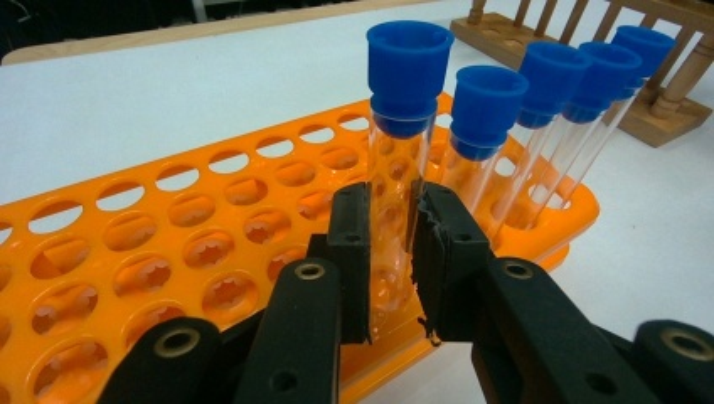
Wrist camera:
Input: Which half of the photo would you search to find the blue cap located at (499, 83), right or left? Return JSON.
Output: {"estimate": "right"}
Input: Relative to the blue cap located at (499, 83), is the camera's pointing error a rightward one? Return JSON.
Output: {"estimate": "no"}
